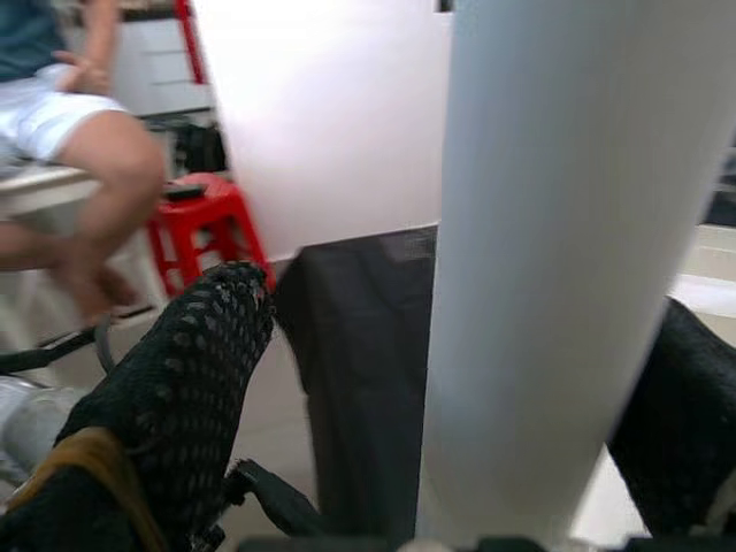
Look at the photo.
Please report the distance between the lens and point (492, 260). [cm]

6 cm

Is the camera closer to point (61, 533) than to point (154, 191)? Yes or no?

yes

I want the one farther from the camera, point (357, 349) or point (656, 399).

point (357, 349)

How far away from the viewer does point (459, 342) sit, in cm?

7 cm

